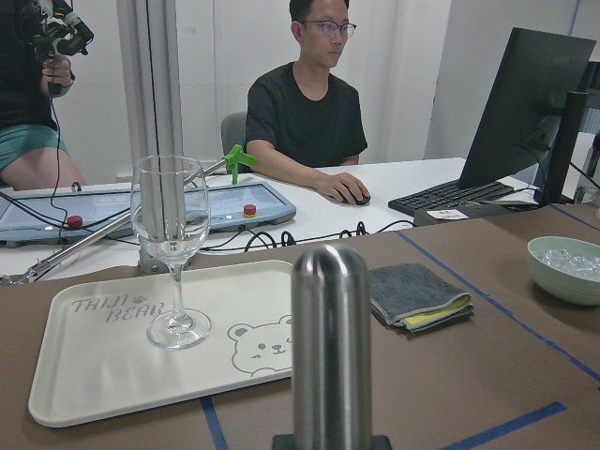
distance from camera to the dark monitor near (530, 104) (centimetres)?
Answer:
94.3 centimetres
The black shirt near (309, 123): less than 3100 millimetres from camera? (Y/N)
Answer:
Y
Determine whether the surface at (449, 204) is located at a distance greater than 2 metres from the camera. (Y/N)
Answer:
N
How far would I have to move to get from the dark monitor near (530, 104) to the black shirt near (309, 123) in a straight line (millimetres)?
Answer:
776 millimetres
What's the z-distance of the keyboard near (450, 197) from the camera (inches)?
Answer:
48.7 inches
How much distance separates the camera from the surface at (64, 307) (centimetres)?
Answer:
52.1 centimetres
